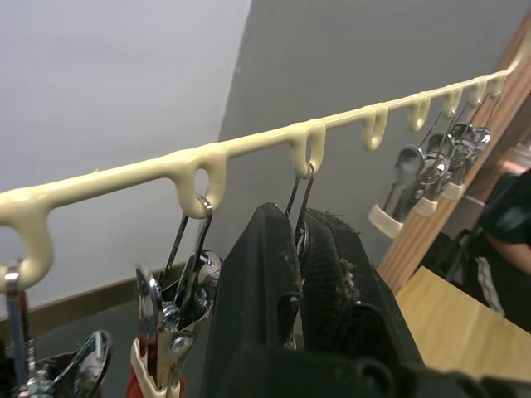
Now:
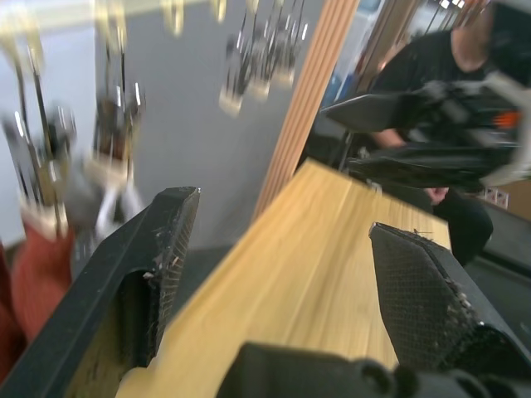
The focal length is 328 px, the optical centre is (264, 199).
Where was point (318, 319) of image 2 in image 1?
out of view
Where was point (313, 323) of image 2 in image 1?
out of view
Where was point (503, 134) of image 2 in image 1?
out of view
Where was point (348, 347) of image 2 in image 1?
out of view
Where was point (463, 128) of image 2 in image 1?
out of view
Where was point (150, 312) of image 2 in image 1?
on the gripper
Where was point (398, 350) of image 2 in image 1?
on the gripper
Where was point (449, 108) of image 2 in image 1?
out of view
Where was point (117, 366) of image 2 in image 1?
on the gripper
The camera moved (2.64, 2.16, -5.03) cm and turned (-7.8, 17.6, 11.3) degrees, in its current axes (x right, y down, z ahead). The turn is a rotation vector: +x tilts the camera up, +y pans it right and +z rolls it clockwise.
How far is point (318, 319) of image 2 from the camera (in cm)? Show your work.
Same point in image 1: out of view, so can't triangulate
Depth ~ 35.3 cm
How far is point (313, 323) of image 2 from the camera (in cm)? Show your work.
Same point in image 1: out of view, so can't triangulate
Depth ~ 34.7 cm
